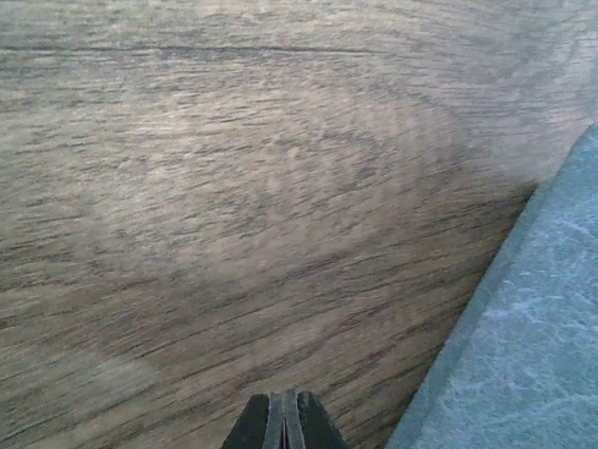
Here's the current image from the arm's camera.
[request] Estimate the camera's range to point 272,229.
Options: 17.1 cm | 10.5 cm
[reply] 10.5 cm
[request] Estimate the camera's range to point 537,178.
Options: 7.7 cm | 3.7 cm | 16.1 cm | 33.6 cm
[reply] 16.1 cm
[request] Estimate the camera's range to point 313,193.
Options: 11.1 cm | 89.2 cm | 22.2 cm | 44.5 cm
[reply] 11.1 cm
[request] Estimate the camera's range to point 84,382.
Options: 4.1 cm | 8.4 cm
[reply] 8.4 cm
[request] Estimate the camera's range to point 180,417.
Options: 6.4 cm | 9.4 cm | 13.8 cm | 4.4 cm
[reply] 9.4 cm
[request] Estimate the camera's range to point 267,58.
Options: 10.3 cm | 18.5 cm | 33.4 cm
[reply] 10.3 cm
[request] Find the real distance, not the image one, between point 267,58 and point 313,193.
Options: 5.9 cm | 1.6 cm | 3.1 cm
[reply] 3.1 cm
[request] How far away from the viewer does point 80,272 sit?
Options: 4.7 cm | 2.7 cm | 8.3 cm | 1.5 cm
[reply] 8.3 cm
